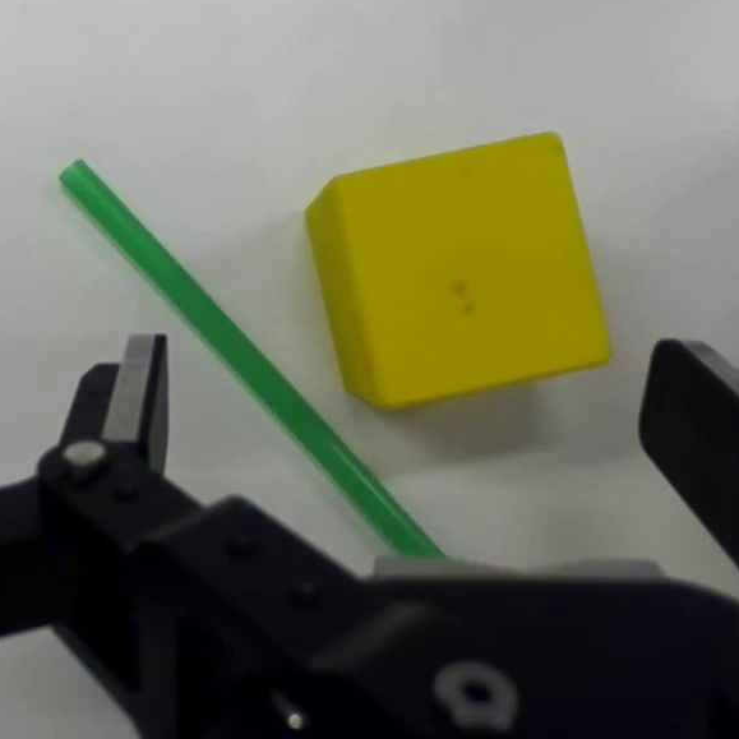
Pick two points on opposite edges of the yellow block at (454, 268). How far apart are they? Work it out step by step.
Physical size: about 5.0 cm
Edges: (430, 156), (481, 391)
Apparent size = sqrt((481 - 430)^2 + (391 - 156)^2) = 240 px
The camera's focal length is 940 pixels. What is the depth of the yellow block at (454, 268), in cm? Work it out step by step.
Distance = focal length * physical size / apparent size = 940 * 5.0 / 240 = 19.6 cm
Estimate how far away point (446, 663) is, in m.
0.078
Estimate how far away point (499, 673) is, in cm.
7.9
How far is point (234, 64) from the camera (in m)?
0.246
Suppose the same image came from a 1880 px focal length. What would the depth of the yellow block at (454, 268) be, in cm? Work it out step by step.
Distance = focal length * physical size / apparent size = 1880 * 5.0 / 240 = 39.2 cm
